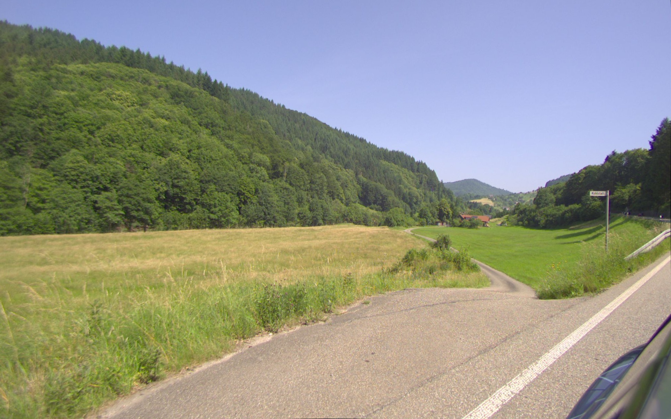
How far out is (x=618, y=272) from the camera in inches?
305

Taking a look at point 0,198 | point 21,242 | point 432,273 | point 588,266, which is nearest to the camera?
point 588,266

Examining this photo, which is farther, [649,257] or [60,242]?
[60,242]

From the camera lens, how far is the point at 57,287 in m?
31.9

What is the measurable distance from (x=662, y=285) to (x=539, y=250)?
245 ft

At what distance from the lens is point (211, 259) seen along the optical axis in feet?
165

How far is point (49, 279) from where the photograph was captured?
34.7 m

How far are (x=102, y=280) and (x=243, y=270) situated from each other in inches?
603

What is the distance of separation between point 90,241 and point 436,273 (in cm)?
6911

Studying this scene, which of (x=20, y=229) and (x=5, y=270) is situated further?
(x=20, y=229)

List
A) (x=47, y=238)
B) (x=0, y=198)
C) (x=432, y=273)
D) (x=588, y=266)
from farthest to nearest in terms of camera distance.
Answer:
(x=0, y=198)
(x=47, y=238)
(x=432, y=273)
(x=588, y=266)

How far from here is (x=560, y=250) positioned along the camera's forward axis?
68137mm

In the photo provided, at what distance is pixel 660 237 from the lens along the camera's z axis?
41.8 ft

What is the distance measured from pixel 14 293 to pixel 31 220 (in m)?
65.8

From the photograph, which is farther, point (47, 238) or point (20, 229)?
point (20, 229)

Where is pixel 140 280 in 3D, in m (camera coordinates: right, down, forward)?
(-20.04, 7.57, 36.49)

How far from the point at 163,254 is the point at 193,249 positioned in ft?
21.6

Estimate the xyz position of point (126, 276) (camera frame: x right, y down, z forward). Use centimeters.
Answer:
(-2076, 697, 3524)

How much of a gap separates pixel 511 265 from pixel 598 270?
49945mm

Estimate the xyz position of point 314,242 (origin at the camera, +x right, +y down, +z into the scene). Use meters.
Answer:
(-3.88, 8.06, 78.97)

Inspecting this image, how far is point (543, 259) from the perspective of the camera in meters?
55.3

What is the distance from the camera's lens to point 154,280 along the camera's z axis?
3651 cm

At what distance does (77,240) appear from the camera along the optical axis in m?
67.9
